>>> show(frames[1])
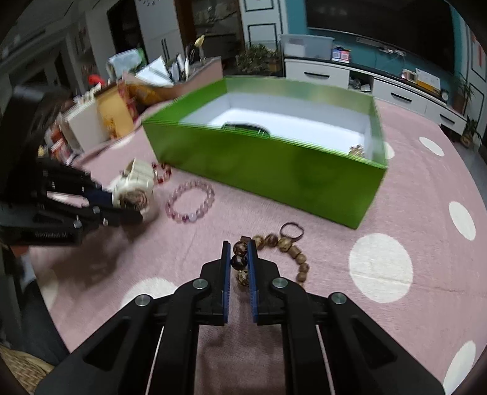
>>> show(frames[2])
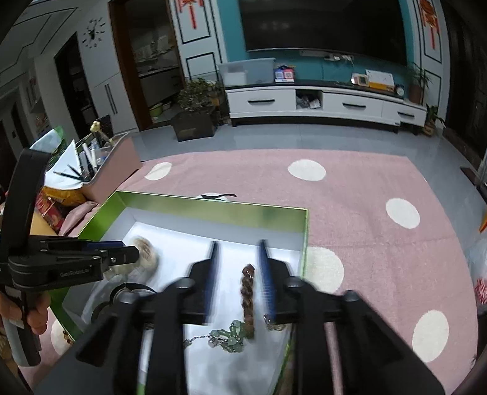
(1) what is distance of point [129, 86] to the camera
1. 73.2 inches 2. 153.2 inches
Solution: 1
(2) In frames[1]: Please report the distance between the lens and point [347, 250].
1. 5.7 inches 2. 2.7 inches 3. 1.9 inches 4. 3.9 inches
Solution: 1
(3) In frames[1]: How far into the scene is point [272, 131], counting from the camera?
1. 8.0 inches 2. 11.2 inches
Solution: 2
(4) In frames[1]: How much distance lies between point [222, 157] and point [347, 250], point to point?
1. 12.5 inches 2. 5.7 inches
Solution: 2
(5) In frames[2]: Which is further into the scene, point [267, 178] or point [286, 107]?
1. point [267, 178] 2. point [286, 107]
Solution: 2
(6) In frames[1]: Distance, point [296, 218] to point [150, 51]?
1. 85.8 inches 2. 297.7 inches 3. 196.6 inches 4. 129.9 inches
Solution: 4
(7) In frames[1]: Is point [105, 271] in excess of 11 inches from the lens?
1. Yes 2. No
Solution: 2
